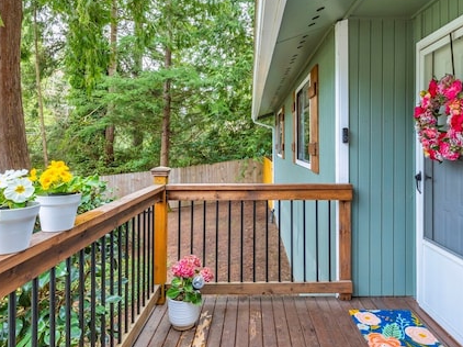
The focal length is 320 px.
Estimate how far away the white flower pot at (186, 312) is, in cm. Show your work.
Opposite edges: (167, 312), (200, 312)
Real size: about 21.9 cm
Size in the image = 200 - 167 = 33 px
Depth = focal length * real size / size in the image = 320 * 21.9 / 33 = 212.4 cm
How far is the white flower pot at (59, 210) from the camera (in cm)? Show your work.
Opposite edges: (36, 200), (81, 200)
Real size: about 17.0 cm
Size in the image = 81 - 36 = 45 px
Depth = focal length * real size / size in the image = 320 * 17.0 / 45 = 120.9 cm
